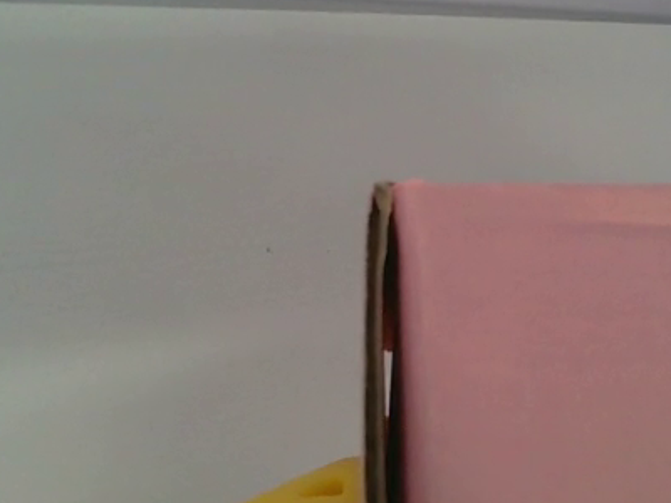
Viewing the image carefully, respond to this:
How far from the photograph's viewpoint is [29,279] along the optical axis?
0.30 metres

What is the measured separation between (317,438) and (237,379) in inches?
1.78

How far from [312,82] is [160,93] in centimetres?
9.2

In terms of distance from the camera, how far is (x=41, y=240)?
0.31 metres

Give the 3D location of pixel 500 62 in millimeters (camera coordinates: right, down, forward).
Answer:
(122, -139, 475)

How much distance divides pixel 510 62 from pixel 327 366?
28.6 centimetres

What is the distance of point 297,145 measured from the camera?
1.246ft

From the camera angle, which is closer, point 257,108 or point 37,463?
point 37,463

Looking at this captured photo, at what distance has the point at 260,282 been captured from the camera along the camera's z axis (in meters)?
0.33

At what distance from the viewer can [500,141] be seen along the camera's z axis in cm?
43.5

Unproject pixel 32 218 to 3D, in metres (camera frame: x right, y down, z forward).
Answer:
(-0.137, -0.015, 0.312)

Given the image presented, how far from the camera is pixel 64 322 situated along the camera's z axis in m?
0.29

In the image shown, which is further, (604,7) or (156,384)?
(604,7)

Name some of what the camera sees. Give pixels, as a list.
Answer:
- pink panel (660, 420)

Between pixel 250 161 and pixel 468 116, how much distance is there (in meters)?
0.16

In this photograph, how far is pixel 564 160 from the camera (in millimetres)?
446

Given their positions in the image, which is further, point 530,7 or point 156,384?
point 530,7

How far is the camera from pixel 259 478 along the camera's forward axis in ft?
0.94
